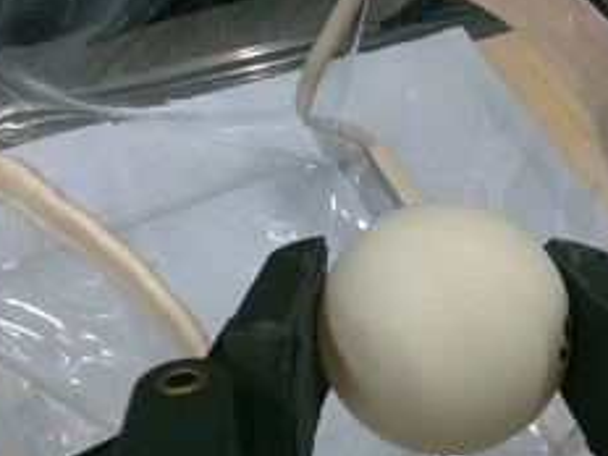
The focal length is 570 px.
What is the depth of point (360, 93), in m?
0.368
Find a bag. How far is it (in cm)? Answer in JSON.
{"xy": [596, 111], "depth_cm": 19.3}
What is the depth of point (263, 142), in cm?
33.4
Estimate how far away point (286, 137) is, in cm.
33.8
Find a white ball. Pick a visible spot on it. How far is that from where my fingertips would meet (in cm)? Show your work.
Where the fingertips would meet: at (434, 284), depth ≈ 11.2 cm
White ball: at (446, 297), depth ≈ 7.8 cm
Ahead = object depth − fingertip depth = 7.8 − 11.2 = -3.4 cm
Right of the fingertips ≈ -0.1 cm
Down from the fingertips ≈ 0.0 cm
Distance = √(ahead² + right² + down²) = √((-3.4)² + (-0.1)² + 0.0²) = 3.4 cm
